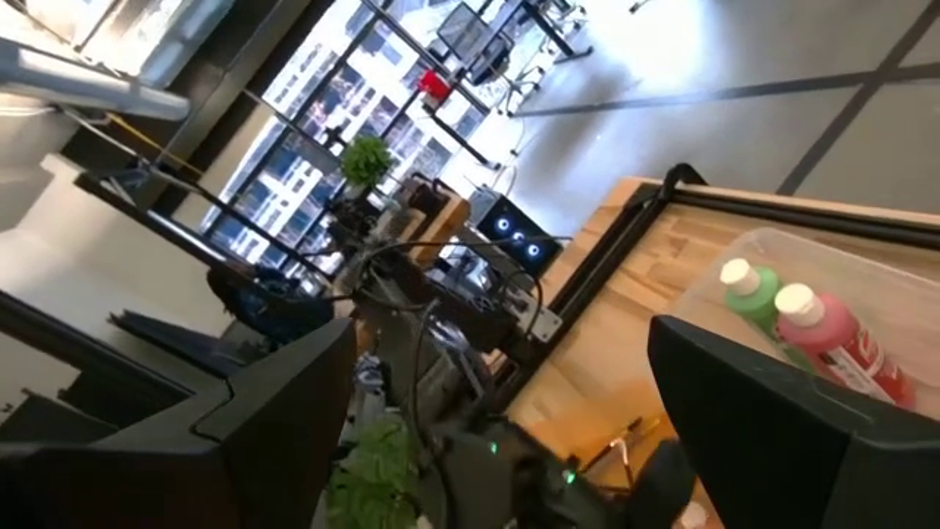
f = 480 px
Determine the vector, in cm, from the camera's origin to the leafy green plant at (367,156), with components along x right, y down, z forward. [-38.3, -40.1, 184.1]
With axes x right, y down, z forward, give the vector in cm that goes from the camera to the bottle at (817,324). [27.6, 5.0, 37.4]
